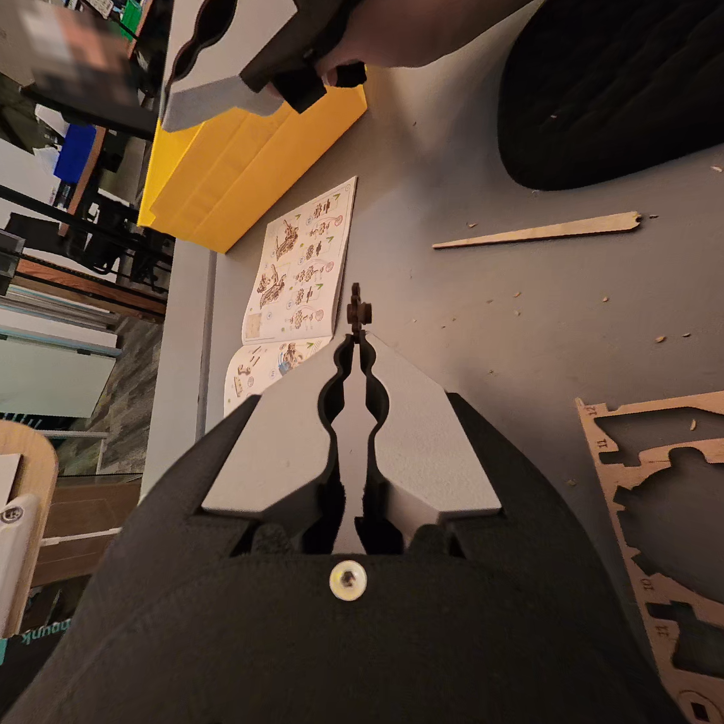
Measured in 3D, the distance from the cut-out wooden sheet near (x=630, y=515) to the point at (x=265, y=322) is 302 mm.
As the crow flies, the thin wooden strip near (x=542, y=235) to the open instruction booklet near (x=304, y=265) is 207 mm.
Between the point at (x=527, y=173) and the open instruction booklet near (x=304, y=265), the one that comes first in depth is the point at (x=527, y=173).
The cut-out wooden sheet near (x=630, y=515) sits 124 mm from the camera.
